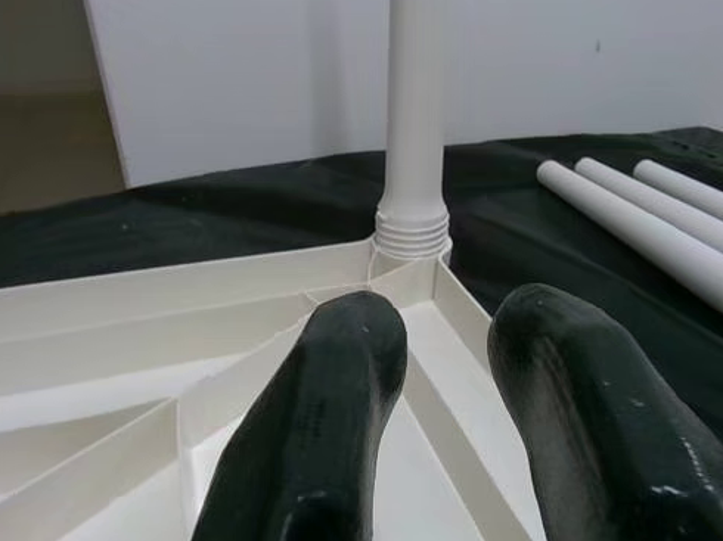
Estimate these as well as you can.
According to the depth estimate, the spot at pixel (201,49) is fifty-two centimetres from the camera.
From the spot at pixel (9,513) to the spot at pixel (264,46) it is forty-three centimetres.
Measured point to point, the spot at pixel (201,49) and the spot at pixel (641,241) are thirty-nine centimetres apart.
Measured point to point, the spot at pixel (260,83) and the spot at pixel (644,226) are thirty-five centimetres apart.
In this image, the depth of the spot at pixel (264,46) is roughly fifty-four centimetres.
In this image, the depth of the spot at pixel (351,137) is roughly sixty centimetres.
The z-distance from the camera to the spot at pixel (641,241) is forty-two centimetres.
